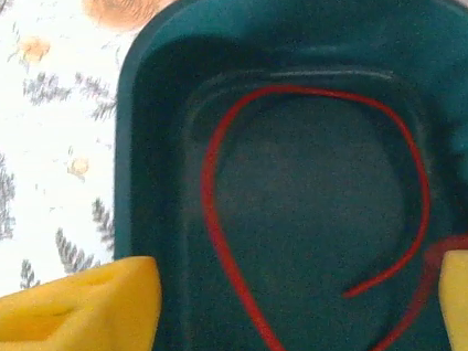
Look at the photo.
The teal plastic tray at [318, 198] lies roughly 121 mm from the fingertips.
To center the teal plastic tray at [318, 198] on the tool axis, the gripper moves 11 mm to the right and 57 mm down.
